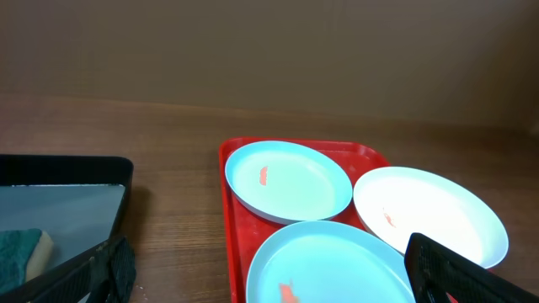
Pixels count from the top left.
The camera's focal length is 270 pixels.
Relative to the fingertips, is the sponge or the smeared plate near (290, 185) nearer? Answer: The sponge is the closer one.
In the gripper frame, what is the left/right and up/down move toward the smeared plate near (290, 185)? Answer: Shift 32 mm right and 152 mm down.
